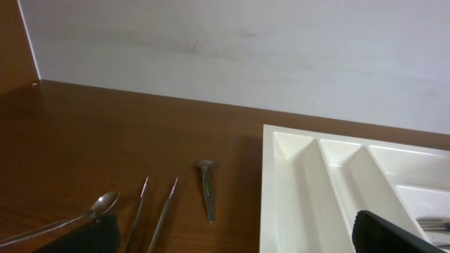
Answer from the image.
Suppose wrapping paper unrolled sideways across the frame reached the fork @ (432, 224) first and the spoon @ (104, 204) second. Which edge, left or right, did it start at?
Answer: right
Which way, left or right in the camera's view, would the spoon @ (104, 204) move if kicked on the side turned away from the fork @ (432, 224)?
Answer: right
